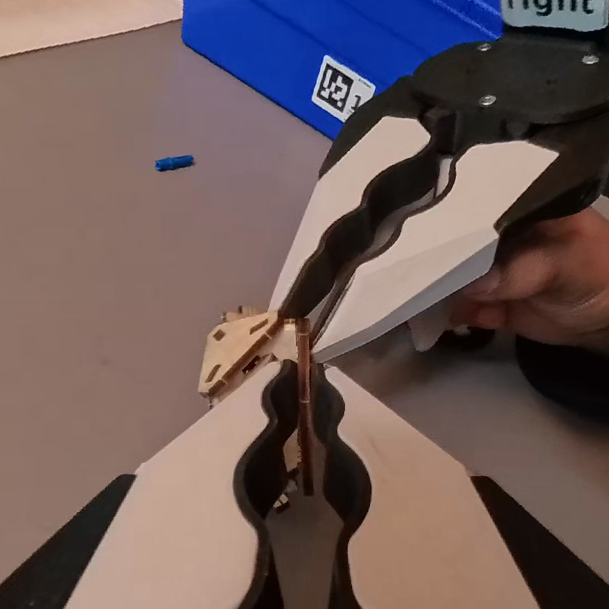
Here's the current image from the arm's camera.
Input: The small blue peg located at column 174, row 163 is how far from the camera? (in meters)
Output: 0.329 m.
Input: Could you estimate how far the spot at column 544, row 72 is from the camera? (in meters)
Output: 0.214 m.
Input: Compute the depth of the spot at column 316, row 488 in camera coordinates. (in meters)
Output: 0.201 m.
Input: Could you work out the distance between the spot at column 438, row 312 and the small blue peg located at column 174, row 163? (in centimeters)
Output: 19.5 cm.
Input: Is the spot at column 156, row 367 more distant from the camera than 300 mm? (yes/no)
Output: No.
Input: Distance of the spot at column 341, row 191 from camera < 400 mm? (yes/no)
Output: Yes.
